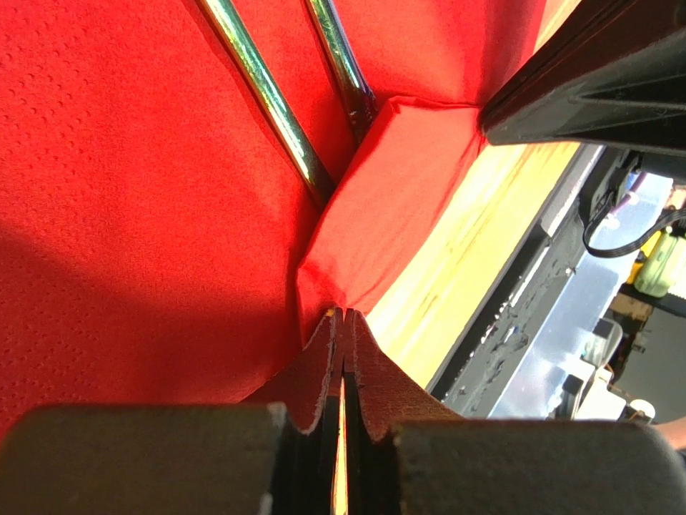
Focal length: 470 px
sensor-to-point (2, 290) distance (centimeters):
7.4
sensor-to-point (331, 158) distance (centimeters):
12.1
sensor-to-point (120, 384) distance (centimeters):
9.9
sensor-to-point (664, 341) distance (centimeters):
350.9
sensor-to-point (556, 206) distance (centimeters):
30.6
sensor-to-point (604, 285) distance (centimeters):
63.7
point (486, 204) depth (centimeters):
21.6
